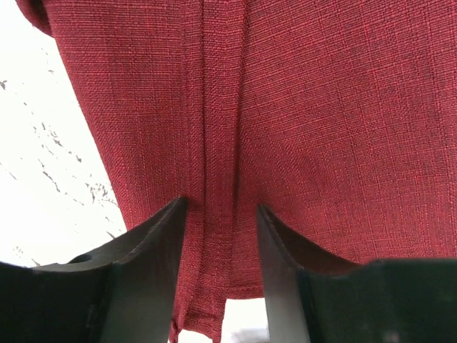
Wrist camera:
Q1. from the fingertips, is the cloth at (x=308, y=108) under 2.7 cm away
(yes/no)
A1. no

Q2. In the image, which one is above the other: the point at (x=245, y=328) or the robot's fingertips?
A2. the robot's fingertips

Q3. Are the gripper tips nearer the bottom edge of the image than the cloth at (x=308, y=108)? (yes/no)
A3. yes

